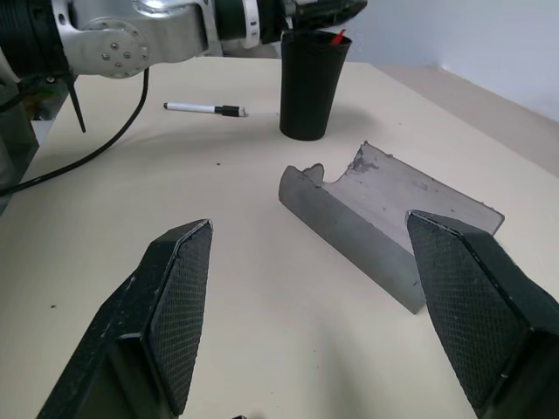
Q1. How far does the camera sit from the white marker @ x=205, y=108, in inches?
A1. 18.1

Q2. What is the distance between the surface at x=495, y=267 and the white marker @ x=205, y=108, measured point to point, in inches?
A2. 17.3

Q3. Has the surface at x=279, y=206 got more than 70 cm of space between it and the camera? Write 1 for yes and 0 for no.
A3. 0

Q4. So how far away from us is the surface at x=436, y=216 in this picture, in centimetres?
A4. 9.4

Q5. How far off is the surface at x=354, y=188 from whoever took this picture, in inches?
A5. 13.5

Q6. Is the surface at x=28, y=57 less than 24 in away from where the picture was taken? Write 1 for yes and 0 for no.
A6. 1

